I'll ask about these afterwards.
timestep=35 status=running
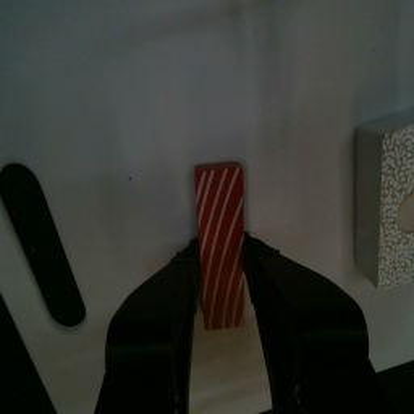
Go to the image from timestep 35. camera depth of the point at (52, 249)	13.5 centimetres
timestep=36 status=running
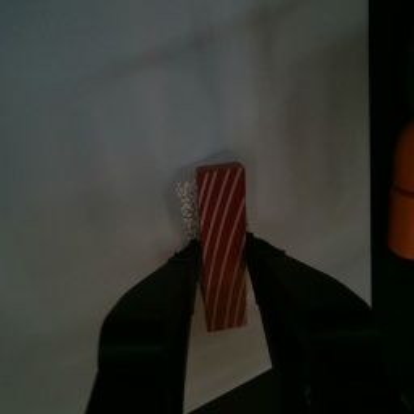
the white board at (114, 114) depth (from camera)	13.3 centimetres
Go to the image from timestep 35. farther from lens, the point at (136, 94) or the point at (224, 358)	the point at (224, 358)
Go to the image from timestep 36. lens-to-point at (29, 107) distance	12.6 centimetres
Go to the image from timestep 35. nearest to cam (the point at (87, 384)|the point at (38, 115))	the point at (38, 115)
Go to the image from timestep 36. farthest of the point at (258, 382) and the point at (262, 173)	the point at (258, 382)
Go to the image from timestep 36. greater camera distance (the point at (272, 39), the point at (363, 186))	the point at (363, 186)
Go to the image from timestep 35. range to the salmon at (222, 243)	12.7 centimetres
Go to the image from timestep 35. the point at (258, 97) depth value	12.5 centimetres
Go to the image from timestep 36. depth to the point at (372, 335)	7.0 centimetres
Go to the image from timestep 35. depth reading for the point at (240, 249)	12.8 centimetres
